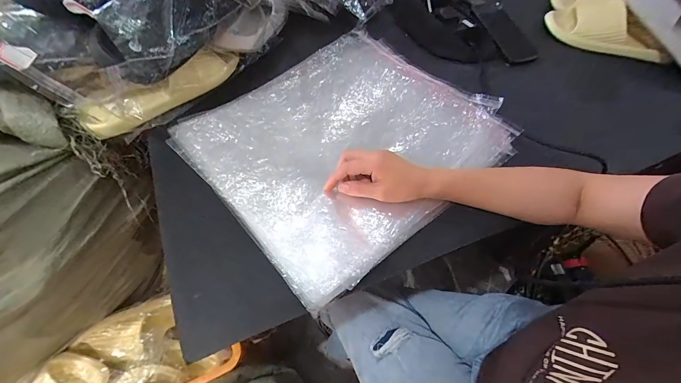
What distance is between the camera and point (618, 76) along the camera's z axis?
2.250ft

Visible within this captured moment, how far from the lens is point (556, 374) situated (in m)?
0.284

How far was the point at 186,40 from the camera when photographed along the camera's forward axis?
0.408 meters

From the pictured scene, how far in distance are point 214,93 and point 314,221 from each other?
28.8 centimetres

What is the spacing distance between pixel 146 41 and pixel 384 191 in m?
0.351

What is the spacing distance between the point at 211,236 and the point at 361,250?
181 mm

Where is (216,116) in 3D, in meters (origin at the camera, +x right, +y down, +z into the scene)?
(-0.172, -0.104, 0.424)

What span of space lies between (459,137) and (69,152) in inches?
21.77

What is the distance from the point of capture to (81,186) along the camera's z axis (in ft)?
1.522

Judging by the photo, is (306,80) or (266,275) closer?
(266,275)

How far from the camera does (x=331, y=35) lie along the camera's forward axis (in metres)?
0.596

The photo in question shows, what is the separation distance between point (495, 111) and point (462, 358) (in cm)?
41.2

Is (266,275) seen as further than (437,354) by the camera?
No

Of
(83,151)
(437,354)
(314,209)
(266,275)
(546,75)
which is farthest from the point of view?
(546,75)

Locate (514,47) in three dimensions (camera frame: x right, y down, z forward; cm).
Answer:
(39.8, -33.0, 70.2)

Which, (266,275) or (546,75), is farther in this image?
(546,75)

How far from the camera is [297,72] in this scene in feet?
1.613

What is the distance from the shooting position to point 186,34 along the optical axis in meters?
0.406

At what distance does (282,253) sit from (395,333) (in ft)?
0.914

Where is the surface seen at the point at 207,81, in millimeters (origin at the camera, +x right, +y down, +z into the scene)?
(-210, -174, 486)

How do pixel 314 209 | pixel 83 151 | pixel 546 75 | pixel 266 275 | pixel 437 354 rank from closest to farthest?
pixel 266 275
pixel 314 209
pixel 83 151
pixel 437 354
pixel 546 75

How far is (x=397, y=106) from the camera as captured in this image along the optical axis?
0.489 meters

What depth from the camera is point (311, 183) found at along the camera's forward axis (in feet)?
1.346
